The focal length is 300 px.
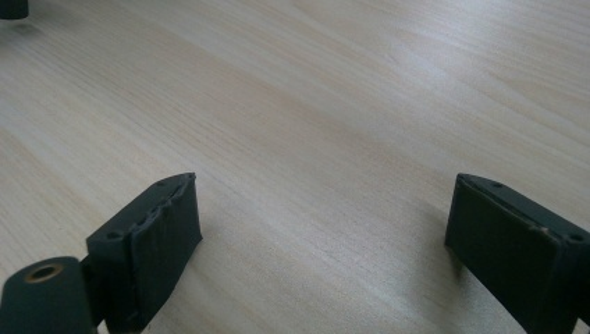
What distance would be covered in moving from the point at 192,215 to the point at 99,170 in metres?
0.057

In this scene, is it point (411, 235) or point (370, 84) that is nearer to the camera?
point (411, 235)

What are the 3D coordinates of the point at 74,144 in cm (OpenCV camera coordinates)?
(-8.7, -0.9, 11.9)

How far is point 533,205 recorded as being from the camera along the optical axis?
0.067 meters

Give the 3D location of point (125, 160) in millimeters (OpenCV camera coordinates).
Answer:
(-65, -2, 116)

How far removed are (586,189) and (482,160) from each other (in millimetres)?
37

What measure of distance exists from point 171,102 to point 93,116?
0.032 meters

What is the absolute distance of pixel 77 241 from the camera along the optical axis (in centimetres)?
10.1

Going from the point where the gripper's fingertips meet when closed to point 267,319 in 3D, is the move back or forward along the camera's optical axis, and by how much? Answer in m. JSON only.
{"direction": "back", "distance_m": 0.023}

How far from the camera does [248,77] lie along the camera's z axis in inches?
5.37

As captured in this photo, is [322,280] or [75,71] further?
[75,71]

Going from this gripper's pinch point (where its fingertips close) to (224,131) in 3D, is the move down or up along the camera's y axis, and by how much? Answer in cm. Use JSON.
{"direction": "up", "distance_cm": 2.1}

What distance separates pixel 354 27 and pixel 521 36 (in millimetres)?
83

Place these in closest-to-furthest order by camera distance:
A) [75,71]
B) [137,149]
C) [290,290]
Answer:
[290,290]
[137,149]
[75,71]

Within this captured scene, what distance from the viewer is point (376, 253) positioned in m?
0.099

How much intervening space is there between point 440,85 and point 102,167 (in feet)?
0.473

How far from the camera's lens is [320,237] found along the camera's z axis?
0.102 metres

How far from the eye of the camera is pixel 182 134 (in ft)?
0.399

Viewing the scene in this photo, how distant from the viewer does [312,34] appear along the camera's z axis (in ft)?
0.494

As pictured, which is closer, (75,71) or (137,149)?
(137,149)

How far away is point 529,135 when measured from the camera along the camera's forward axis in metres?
0.122

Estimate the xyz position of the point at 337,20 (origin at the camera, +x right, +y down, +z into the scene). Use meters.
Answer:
(0.022, -0.076, 0.156)

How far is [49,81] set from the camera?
13.5cm

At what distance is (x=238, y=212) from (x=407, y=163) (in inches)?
2.57

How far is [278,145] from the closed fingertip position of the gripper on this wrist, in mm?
22

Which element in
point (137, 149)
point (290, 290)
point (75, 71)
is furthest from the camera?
point (75, 71)

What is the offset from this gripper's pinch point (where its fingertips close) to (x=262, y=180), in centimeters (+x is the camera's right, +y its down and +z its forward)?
(-2.1, -0.2, 0.0)
